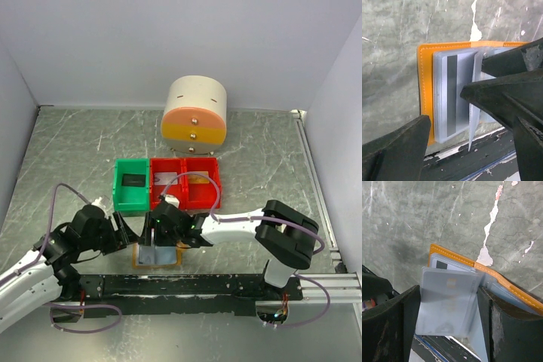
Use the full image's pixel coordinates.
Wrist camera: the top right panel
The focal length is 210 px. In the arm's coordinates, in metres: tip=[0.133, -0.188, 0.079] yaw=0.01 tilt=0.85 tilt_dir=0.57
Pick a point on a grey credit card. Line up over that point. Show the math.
Grey credit card: pixel (449, 93)
Going straight down, the gripper lands at: (428, 89)
Error right in the picture ≈ 0.018 m
Error up in the picture ≈ -0.007 m
Picture right, in the arm's axes = (cos(yaw), sin(yaw)) = (cos(0.01), sin(0.01)) = (1.000, 0.010)
Picture up, in the arm's axes = (-sin(yaw), cos(yaw)) = (-0.010, 1.000)
Move = error right × picture right + error up × picture up = 0.018 × (1.000, 0.010) + (-0.007) × (-0.010, 1.000) = (0.018, -0.007) m
New position = tip + move = (0.133, -0.188) + (0.018, -0.007) = (0.151, -0.195) m
Distance to move = √(0.018² + (-0.007)²) = 0.019 m
Lined up before the move (within 0.02 m)? 0.019 < 0.02, so yes
